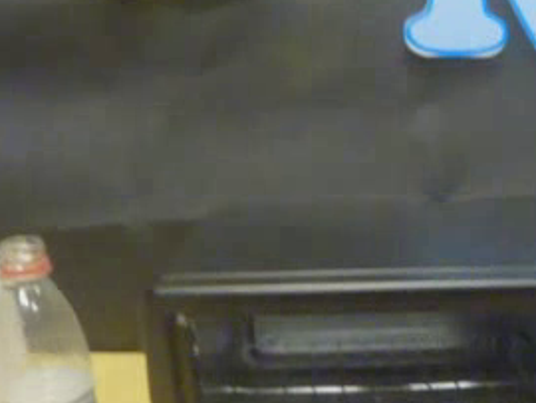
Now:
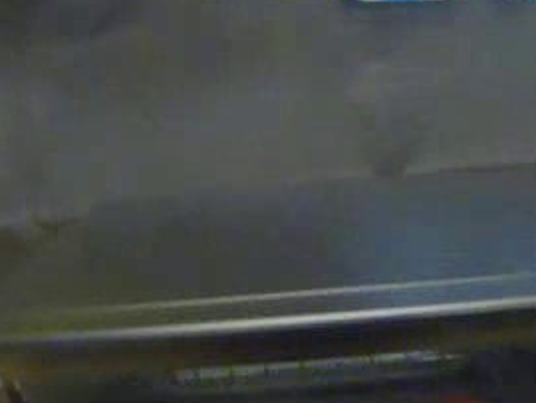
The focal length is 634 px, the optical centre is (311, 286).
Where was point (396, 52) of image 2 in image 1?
[446, 100]
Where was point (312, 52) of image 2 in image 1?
[380, 97]
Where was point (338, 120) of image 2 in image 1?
[398, 153]
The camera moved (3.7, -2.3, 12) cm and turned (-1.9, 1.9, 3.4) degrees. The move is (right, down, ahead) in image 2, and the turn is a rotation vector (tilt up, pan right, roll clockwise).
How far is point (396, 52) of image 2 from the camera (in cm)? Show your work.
In image 1: (446, 100)
Lens distortion: too large to triangulate
Depth: about 51.9 cm
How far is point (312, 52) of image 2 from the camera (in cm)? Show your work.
In image 1: (380, 97)
Lens distortion: too large to triangulate
Depth: about 51.6 cm
